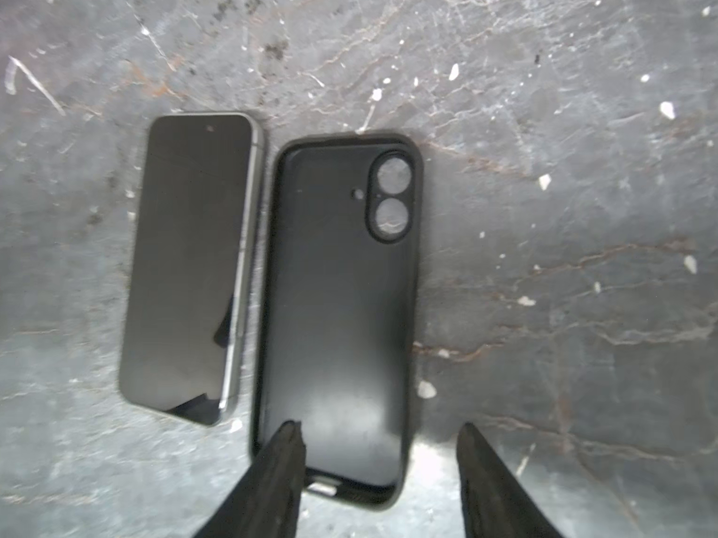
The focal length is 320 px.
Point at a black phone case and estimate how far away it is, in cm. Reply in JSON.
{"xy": [337, 316], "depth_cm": 14.7}
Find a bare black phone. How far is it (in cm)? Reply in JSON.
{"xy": [183, 335], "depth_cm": 16.5}
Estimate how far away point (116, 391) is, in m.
0.174
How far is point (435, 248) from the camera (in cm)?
14.0
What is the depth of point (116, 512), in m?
0.169
